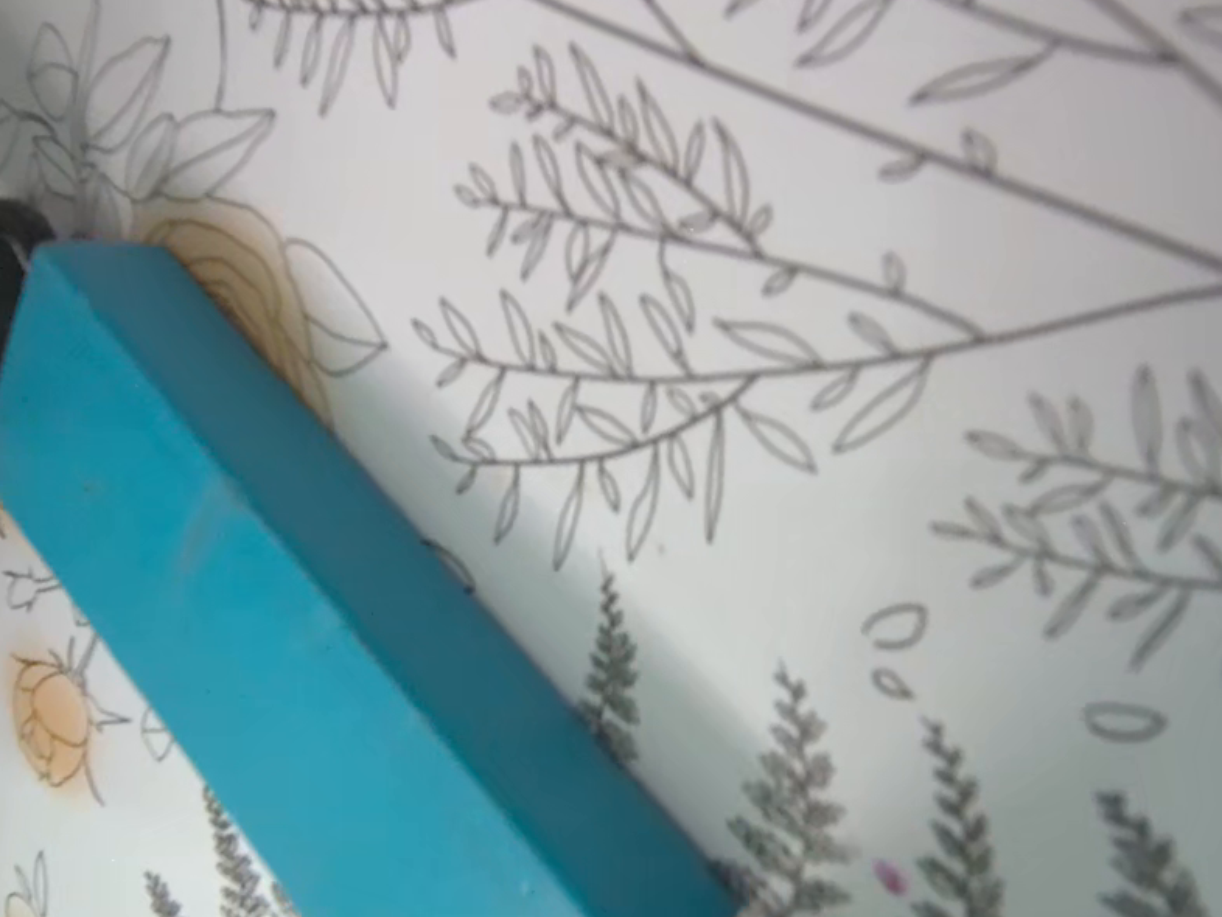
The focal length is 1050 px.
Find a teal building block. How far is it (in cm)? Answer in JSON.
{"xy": [498, 880], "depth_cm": 8.6}
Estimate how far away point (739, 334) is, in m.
0.083
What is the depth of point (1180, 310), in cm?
6.7
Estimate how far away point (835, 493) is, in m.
0.081
